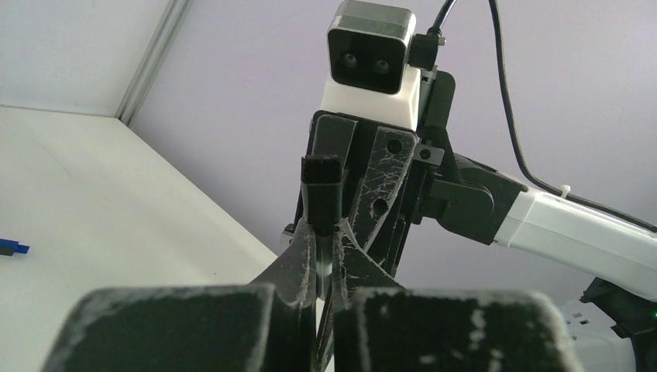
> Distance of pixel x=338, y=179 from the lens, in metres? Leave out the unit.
0.108
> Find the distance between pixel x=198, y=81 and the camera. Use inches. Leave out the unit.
29.4
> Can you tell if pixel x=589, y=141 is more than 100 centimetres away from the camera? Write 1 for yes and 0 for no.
0
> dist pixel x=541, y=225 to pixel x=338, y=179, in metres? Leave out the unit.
0.245
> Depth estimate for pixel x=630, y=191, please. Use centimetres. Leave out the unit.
55.1
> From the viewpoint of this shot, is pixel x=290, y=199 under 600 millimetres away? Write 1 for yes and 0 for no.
0
